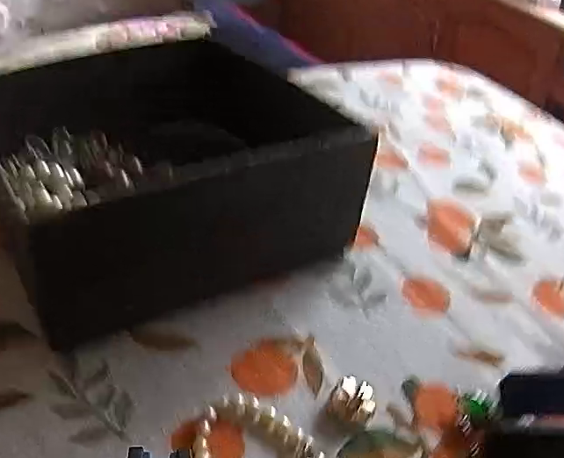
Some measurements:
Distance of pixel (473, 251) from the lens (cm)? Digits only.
24.4
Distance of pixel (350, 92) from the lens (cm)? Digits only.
37.6
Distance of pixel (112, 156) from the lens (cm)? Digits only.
24.6
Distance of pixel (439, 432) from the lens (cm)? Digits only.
16.1
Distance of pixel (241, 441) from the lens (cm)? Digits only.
14.8
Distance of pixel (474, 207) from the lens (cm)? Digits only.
27.7
